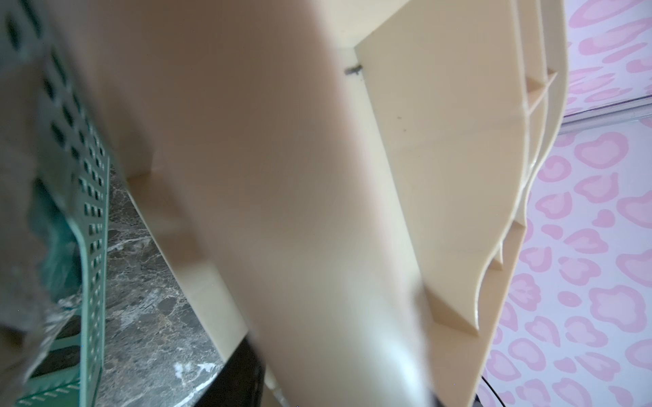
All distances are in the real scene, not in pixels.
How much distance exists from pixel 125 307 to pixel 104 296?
23 millimetres

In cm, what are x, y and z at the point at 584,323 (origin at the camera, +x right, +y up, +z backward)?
(61.2, -25.8, -52.1)

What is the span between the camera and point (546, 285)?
0.57 meters

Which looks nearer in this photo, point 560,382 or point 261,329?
point 261,329

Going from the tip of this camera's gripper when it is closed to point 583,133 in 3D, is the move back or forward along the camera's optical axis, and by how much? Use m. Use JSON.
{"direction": "forward", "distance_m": 0.420}

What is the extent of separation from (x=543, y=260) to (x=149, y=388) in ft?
2.67

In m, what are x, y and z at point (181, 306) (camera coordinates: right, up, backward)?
(-0.150, -0.106, -0.249)

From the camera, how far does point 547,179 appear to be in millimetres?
563

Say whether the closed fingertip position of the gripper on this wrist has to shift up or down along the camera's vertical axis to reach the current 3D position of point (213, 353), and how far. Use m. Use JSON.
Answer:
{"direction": "down", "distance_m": 0.115}

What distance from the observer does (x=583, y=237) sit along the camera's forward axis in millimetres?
521

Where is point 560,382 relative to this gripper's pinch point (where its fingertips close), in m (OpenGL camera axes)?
(0.590, -0.359, -0.458)

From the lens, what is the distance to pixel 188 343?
0.25m

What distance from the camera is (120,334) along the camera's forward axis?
8.57 inches

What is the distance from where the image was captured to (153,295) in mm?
235

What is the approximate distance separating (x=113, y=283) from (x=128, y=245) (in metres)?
0.03

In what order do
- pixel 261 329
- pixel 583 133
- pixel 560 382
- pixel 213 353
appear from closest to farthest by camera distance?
pixel 261 329
pixel 213 353
pixel 583 133
pixel 560 382

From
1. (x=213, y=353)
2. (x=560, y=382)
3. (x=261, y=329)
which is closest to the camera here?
(x=261, y=329)

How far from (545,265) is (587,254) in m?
0.08

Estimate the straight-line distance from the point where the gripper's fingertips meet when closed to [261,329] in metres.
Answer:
0.03

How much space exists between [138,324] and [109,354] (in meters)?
0.03

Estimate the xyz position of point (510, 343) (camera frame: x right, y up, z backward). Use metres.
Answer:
(0.529, -0.362, -0.623)

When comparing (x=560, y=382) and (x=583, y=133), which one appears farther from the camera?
(x=560, y=382)

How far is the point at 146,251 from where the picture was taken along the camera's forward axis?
0.763 feet

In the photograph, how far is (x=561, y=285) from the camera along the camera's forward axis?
0.55 m

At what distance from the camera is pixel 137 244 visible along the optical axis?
22.8 centimetres

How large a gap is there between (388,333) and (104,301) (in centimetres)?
24.8
